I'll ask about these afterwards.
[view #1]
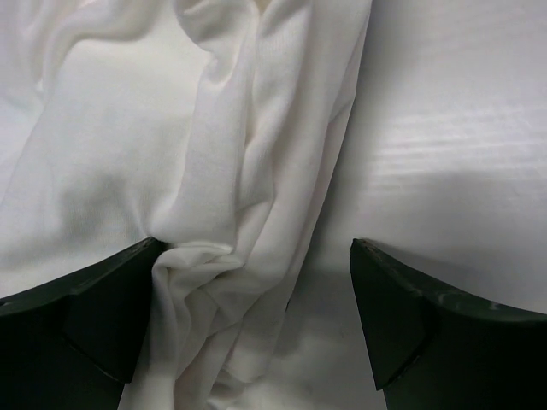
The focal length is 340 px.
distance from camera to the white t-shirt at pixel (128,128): 0.15 meters.
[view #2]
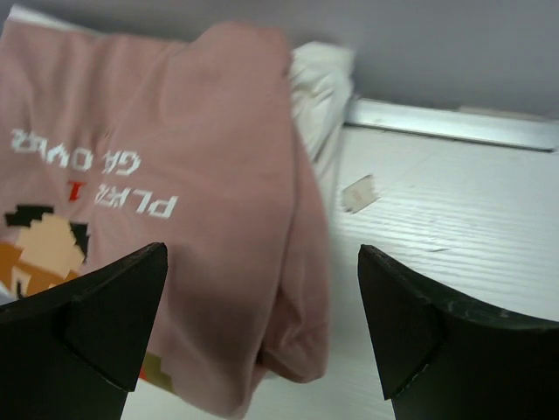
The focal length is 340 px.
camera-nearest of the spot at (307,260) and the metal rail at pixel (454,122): The spot at (307,260).
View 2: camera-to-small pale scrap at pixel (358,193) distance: 0.27 meters.
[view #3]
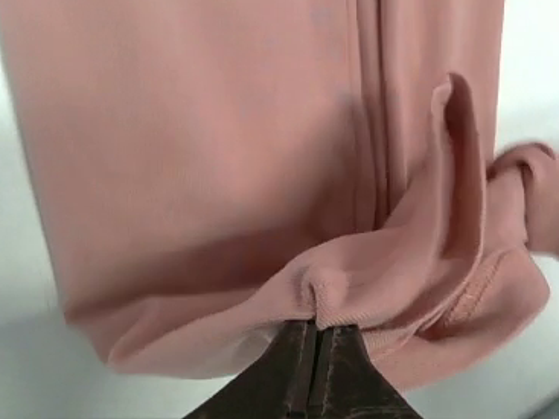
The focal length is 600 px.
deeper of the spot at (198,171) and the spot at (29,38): The spot at (198,171).
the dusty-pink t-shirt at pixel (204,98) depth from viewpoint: 0.22 meters.
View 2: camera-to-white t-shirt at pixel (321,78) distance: 0.21 meters.
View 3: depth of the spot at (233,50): 0.23 meters.
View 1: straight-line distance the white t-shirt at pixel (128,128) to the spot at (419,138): 0.12 meters.
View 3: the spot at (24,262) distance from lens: 0.20 meters.
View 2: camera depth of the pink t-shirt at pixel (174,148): 0.19 meters.
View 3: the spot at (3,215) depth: 0.20 meters.
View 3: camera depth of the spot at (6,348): 0.21 meters.
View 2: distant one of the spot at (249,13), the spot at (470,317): The spot at (249,13).
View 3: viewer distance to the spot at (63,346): 0.22 meters.
